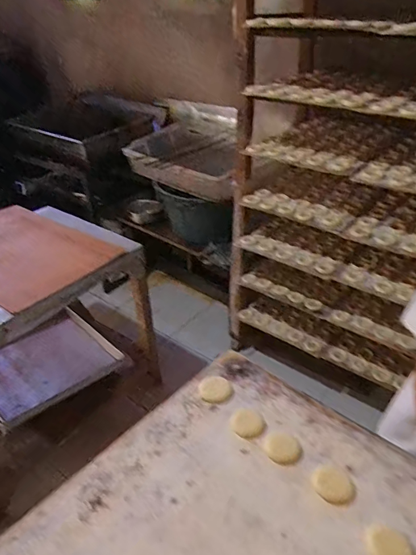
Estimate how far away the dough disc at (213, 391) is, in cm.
72.4
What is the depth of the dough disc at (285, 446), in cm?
63.6
